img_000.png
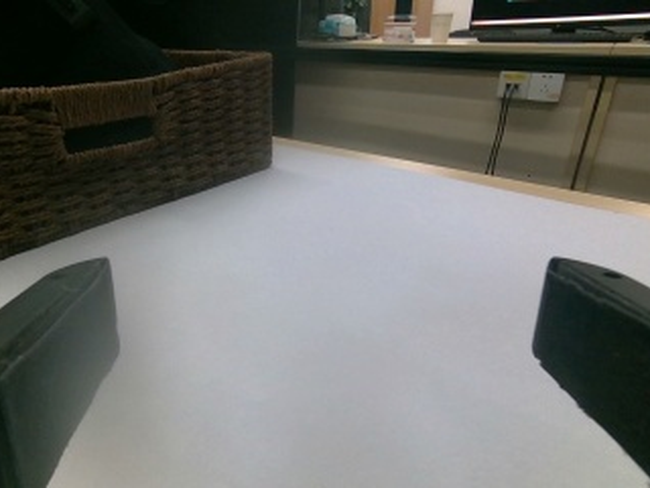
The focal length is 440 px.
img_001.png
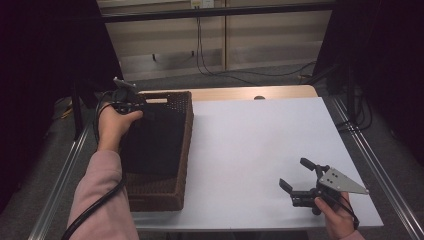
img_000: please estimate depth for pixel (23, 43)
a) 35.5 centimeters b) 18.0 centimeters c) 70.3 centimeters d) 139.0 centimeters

a

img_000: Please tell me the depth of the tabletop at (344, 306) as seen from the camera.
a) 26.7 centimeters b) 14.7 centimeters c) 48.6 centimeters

a

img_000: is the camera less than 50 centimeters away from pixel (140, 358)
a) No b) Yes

b

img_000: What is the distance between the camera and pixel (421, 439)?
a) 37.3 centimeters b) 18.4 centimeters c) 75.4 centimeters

b

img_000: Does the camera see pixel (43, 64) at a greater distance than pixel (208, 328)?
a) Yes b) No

a

